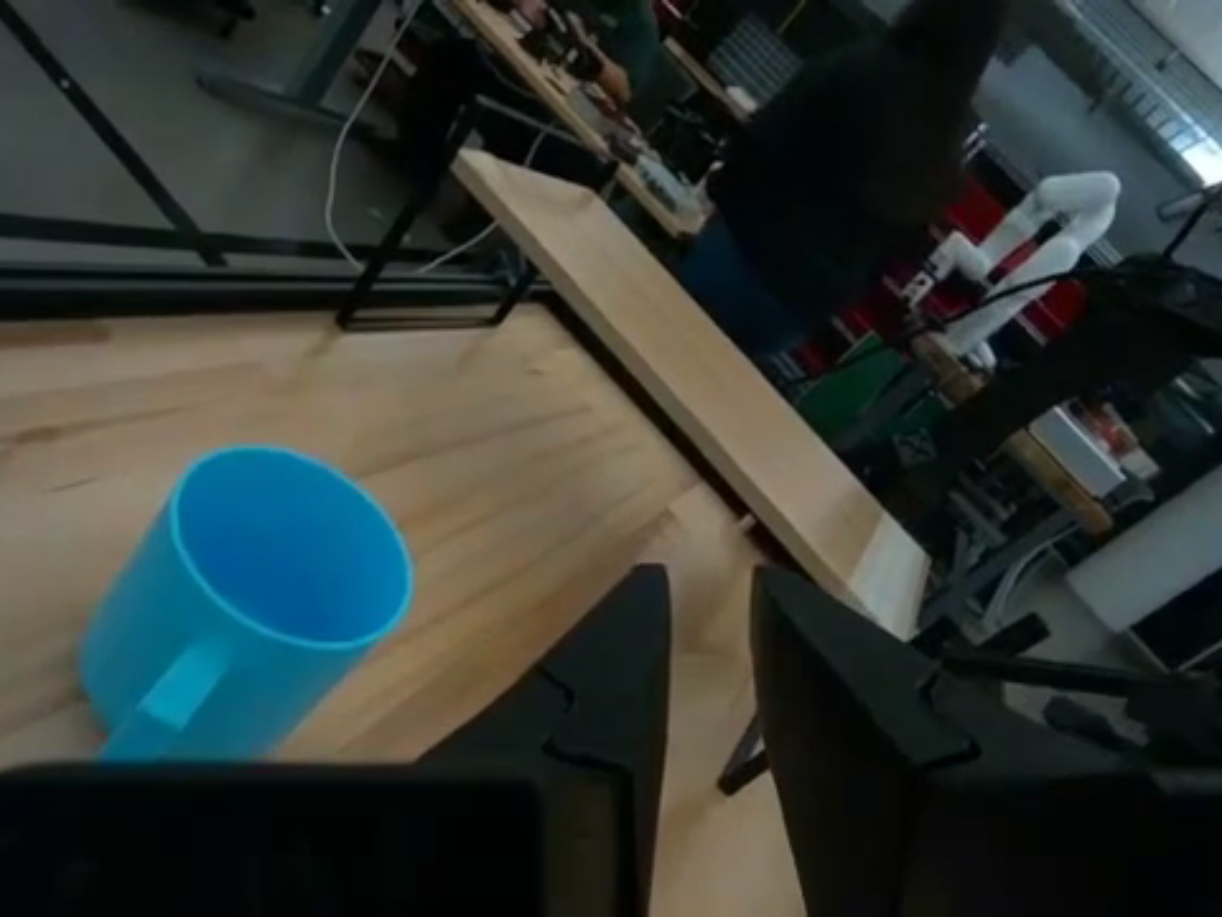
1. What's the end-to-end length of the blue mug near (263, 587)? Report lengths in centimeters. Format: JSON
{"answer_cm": 11.5}
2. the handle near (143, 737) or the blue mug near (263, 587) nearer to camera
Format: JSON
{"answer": "handle"}
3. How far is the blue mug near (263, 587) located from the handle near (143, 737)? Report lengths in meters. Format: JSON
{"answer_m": 0.100}
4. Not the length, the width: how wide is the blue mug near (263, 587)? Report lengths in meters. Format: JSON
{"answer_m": 0.076}
